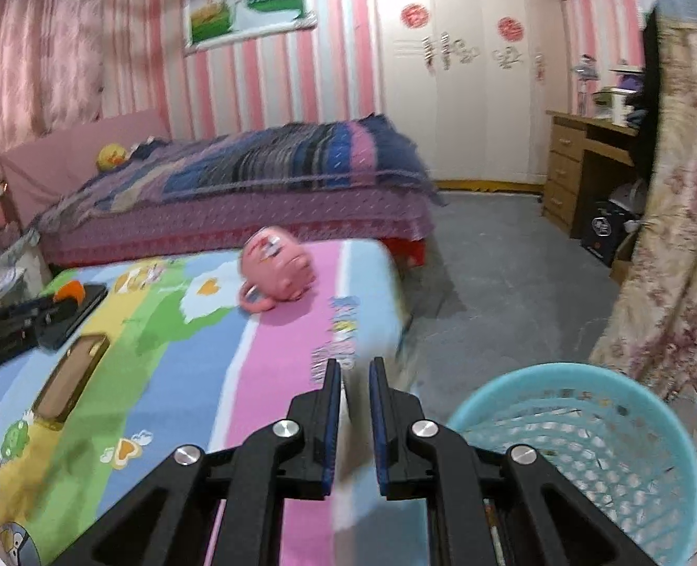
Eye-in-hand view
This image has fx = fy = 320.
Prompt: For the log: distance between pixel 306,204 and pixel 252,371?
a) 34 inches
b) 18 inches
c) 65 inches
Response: a) 34 inches

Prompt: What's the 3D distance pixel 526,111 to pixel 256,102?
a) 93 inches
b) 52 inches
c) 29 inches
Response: a) 93 inches

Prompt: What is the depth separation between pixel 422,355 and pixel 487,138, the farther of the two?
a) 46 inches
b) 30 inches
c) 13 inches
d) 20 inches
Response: a) 46 inches

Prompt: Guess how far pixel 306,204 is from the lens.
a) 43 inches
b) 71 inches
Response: a) 43 inches

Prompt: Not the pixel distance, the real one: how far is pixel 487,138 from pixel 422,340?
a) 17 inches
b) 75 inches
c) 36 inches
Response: b) 75 inches

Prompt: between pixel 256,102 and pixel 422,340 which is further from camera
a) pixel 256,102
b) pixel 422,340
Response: a) pixel 256,102

